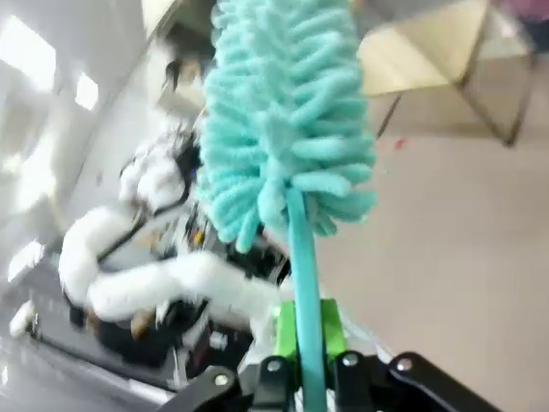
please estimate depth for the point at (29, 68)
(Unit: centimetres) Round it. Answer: 224 cm.
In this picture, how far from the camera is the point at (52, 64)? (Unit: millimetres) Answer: 2616 mm.
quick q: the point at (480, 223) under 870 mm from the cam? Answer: Yes.
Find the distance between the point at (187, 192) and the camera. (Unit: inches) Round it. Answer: 43 in.
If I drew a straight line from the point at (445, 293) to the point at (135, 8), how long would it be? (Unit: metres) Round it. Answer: 4.77 m.
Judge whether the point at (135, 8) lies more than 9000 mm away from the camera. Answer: No.
